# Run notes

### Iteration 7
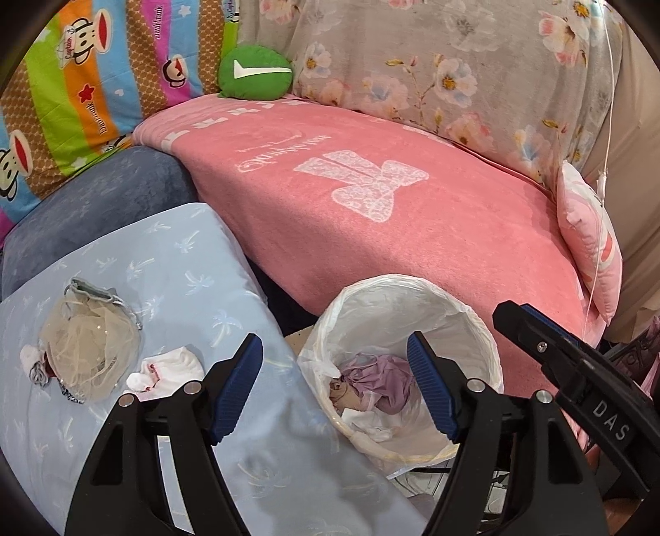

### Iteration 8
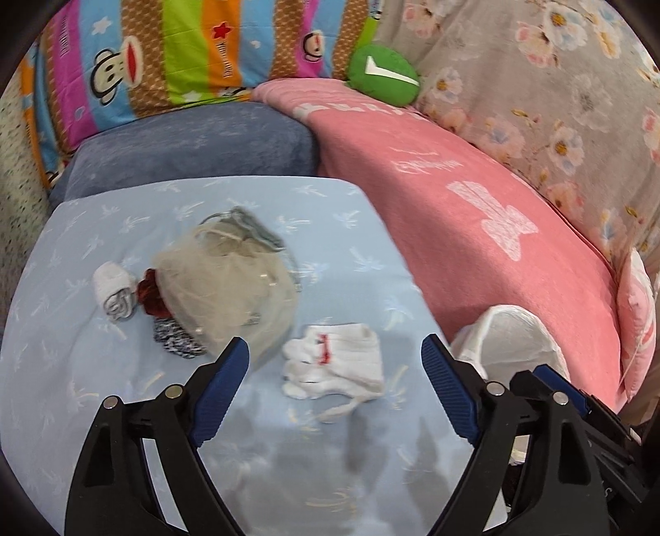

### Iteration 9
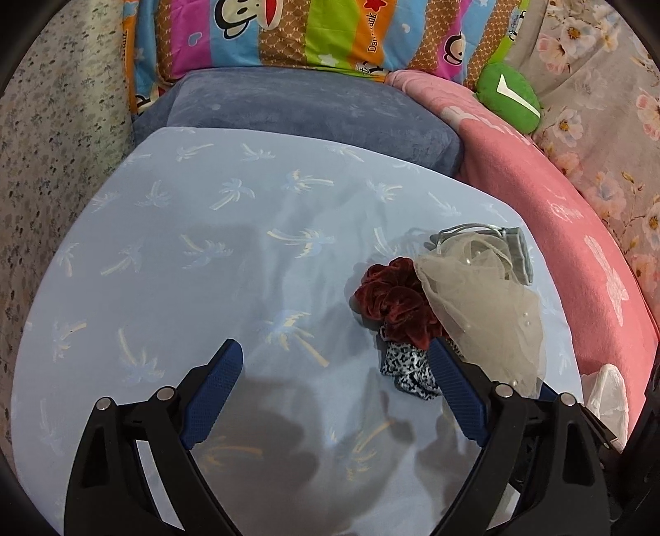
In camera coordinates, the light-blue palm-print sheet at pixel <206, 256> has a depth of 19.1 centimeters.
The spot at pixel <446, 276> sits 16.2 centimeters from the camera.
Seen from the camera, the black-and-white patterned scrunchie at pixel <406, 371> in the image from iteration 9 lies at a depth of 16.3 centimeters.
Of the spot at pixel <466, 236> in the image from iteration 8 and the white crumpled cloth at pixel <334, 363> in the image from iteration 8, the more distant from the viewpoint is the spot at pixel <466, 236> in the image from iteration 8.
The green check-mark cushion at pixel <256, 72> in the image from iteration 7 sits 83.1 centimeters from the camera.
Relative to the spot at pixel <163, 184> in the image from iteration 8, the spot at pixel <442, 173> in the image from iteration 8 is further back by 16.6 centimeters.
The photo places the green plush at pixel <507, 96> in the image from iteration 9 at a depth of 71.9 centimeters.
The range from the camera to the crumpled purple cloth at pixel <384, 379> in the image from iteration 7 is 44.0 centimeters.
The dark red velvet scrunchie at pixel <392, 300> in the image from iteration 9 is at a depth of 16.6 centimeters.
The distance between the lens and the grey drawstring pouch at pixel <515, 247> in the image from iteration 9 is 17.8 centimeters.
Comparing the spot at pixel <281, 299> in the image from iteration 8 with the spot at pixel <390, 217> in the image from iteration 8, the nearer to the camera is the spot at pixel <281, 299> in the image from iteration 8.
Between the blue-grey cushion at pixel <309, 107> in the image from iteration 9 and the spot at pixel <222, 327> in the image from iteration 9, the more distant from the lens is the blue-grey cushion at pixel <309, 107> in the image from iteration 9.
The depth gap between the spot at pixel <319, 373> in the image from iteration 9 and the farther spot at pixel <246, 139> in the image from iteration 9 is 13.9 centimeters.
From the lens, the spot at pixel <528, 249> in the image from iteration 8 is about 42.9 centimeters away.
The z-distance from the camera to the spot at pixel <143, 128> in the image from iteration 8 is 51.9 centimeters.
